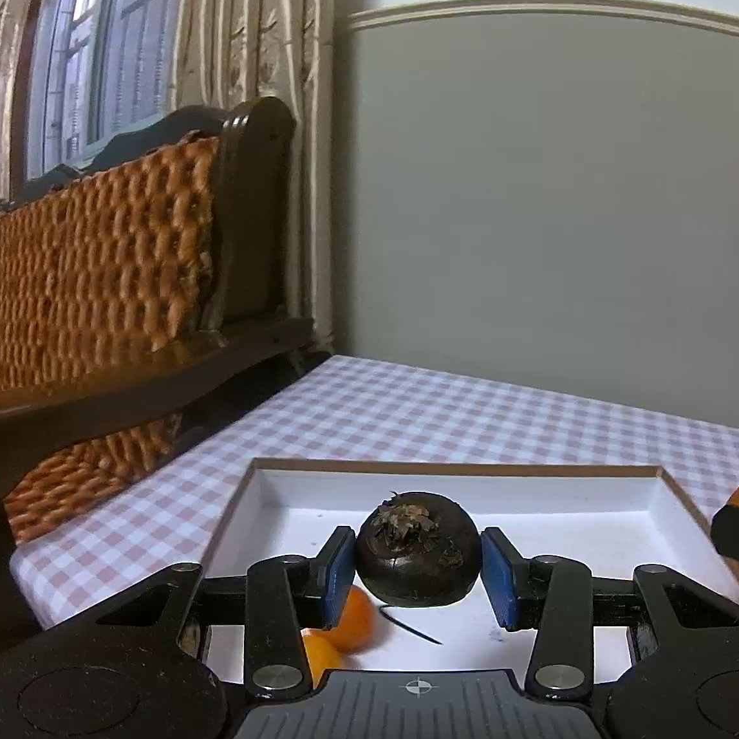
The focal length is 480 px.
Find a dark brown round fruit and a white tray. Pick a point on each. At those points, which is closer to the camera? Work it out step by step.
Dark brown round fruit: at (417, 548), depth ≈ 13.4 cm
White tray: at (620, 519), depth ≈ 36.6 cm
Depths: 13.4 < 36.6
Closer to the camera: dark brown round fruit
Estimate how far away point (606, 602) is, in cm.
9.0
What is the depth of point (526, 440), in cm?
49.6
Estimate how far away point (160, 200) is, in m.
0.585
